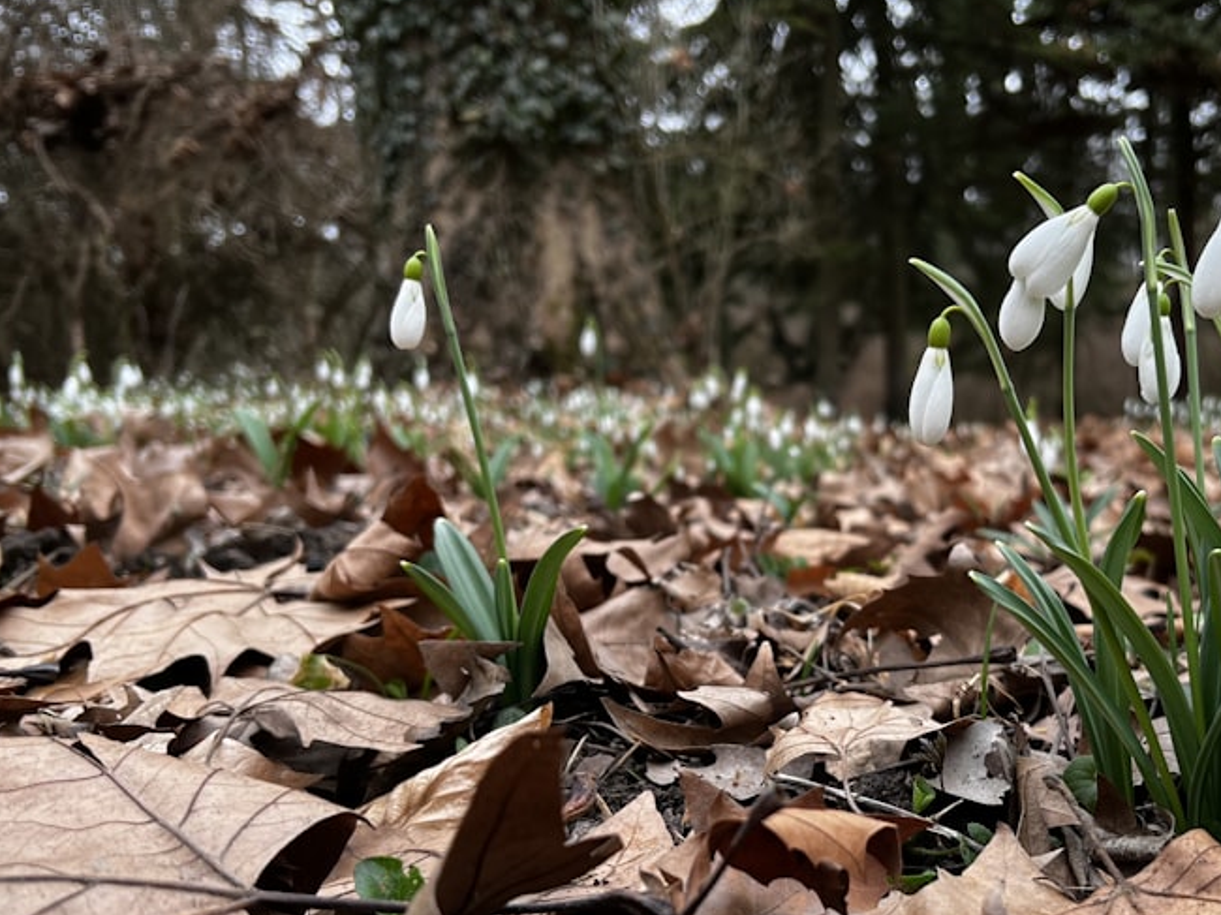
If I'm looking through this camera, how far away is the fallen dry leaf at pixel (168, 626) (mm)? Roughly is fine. 512
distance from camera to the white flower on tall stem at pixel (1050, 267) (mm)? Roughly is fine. 338
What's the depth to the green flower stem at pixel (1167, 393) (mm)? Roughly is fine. 342
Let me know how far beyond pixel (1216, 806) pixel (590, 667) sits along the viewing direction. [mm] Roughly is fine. 113
